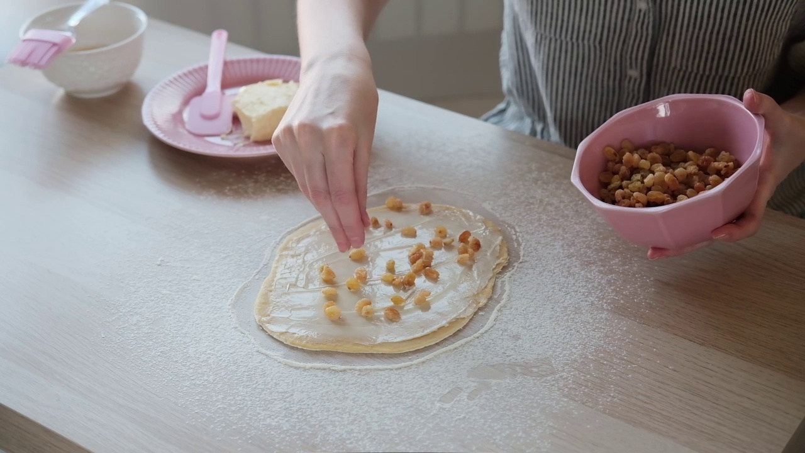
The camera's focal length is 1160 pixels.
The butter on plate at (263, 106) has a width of 7 centimeters.
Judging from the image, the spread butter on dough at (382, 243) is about 23 centimeters long.
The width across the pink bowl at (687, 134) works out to 16 centimeters.
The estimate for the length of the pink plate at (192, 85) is 17 centimeters.
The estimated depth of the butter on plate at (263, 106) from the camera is 119 centimeters.
